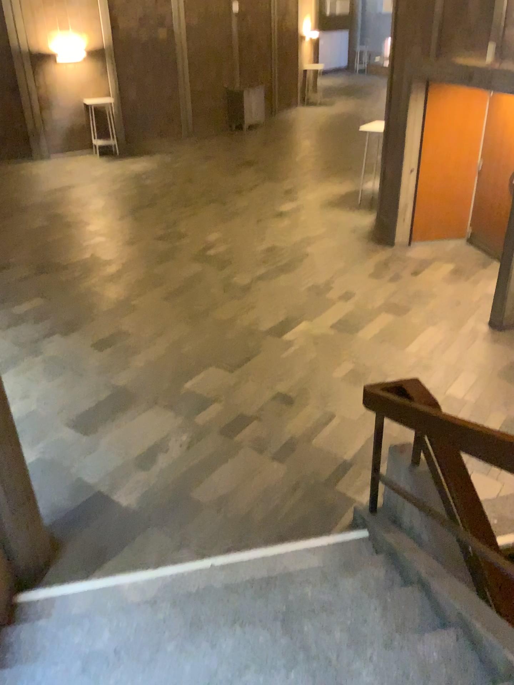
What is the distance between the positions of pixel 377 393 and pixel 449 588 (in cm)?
101

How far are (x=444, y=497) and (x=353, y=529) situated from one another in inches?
25.3

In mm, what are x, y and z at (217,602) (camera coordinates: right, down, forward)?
(-187, 1278, 2723)

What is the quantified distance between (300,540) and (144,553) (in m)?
0.91

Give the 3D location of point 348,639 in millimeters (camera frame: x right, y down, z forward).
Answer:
(373, 1234, 2305)

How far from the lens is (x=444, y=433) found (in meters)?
2.24

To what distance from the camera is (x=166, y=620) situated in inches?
102

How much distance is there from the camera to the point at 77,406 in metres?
4.65

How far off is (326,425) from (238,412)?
71cm

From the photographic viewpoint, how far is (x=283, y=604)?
2.64 m

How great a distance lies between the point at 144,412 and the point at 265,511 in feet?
4.76

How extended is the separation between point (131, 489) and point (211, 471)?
554mm

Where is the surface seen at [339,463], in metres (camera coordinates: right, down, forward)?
(0.59, 0.90, 4.01)

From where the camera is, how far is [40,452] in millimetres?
4160

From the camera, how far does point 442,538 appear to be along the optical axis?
300 centimetres

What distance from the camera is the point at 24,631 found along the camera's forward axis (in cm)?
269

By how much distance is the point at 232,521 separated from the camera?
3.55m

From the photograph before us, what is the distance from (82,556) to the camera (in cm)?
327
